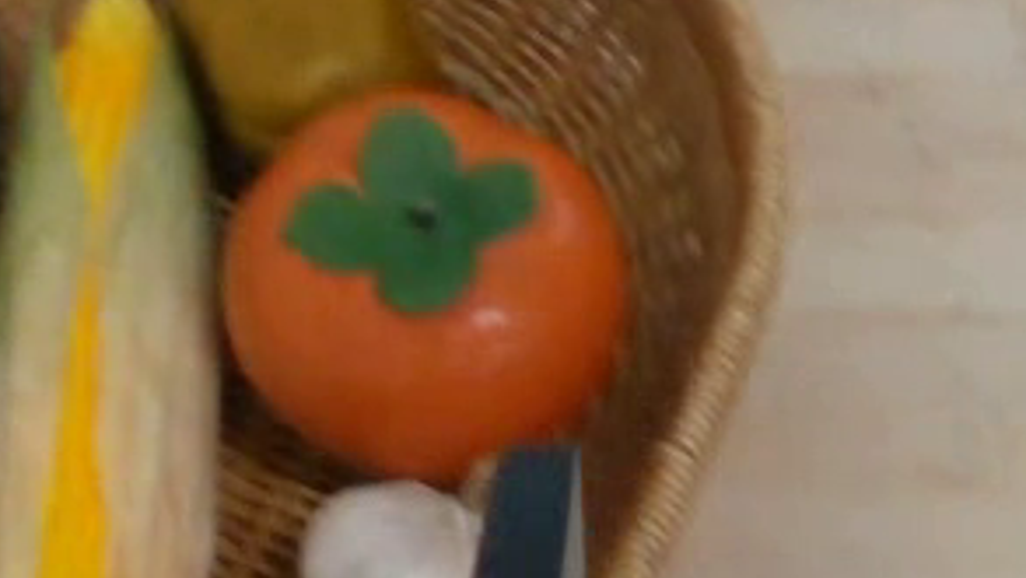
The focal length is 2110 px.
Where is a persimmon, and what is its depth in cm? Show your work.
Pixel: (425, 274)
Opposite edges: (244, 200), (604, 380)
Size in the image = sqrt((604 - 244)^2 + (380 - 200)^2) = 402 px
Real size: about 8.9 cm
Depth = focal length * real size / size in the image = 2110 * 8.9 / 402 = 46.7 cm
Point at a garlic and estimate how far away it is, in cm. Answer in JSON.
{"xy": [386, 544], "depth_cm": 44.7}
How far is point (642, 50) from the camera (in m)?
0.535
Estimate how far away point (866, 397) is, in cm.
52.2
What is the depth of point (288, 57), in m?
0.511
